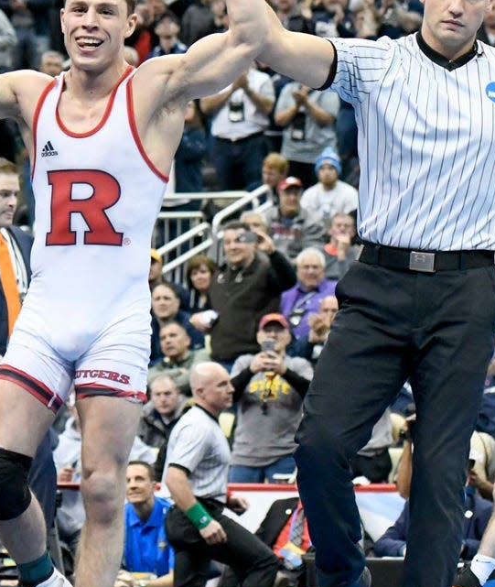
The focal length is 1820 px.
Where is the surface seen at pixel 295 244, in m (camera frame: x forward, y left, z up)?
(14.78, -0.39, 0.39)

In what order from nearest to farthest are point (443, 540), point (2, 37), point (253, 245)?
point (443, 540) < point (253, 245) < point (2, 37)

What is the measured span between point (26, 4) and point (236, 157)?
2.88m

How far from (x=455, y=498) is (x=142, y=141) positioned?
55.5 inches

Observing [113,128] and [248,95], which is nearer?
[113,128]

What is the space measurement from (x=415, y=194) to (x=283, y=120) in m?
10.6

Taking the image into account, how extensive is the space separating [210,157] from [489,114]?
11600 millimetres

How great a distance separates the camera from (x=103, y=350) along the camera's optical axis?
538 cm

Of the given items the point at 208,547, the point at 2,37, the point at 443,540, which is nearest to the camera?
the point at 443,540

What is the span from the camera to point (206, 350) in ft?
45.3

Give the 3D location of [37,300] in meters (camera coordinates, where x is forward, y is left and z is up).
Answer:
(5.47, 0.63, -0.02)

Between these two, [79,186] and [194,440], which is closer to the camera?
[79,186]

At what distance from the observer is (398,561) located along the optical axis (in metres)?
9.98

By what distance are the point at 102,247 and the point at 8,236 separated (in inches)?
152

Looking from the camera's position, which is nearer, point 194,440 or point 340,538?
point 340,538

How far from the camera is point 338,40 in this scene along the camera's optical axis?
5399mm

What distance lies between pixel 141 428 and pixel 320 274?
6.83ft

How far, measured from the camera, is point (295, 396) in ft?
39.2

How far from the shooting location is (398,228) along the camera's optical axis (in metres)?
5.27

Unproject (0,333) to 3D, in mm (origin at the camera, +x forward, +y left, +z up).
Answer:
(9137, 1244, -203)

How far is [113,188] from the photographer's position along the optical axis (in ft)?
17.8

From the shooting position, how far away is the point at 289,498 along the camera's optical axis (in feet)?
36.5

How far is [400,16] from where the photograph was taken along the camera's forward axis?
15.9 m
